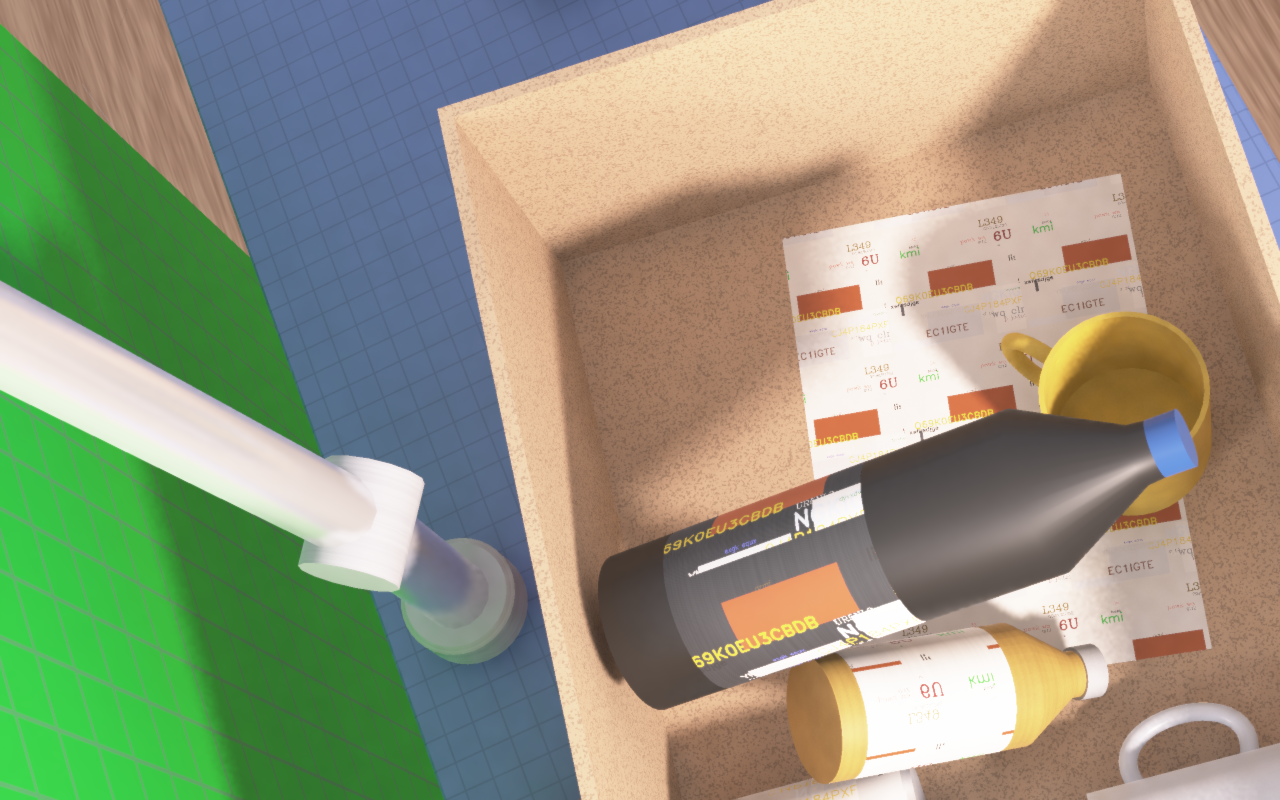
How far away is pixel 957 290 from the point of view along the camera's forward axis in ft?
4.53

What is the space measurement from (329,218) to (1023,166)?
45.6 cm

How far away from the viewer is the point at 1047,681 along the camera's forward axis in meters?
1.23

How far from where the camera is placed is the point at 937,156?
1413 mm

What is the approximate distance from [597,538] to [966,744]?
0.24 meters

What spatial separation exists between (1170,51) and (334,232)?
56.1 centimetres

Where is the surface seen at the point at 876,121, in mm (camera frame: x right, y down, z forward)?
(142, -167, 1367)

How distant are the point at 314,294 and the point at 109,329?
160mm

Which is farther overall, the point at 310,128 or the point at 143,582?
the point at 310,128

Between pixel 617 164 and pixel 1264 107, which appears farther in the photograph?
pixel 1264 107

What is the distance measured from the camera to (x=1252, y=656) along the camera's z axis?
1.27 m

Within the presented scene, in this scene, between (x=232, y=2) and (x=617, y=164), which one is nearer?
(x=617, y=164)

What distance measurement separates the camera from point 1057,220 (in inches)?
54.35

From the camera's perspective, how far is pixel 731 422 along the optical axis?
139.0 cm

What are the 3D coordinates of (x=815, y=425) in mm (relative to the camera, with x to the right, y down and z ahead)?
(106, 15, 1376)

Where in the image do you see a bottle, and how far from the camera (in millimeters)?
(876, 548), 1133 millimeters

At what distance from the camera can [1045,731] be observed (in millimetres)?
1286

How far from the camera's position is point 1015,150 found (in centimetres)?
140.2
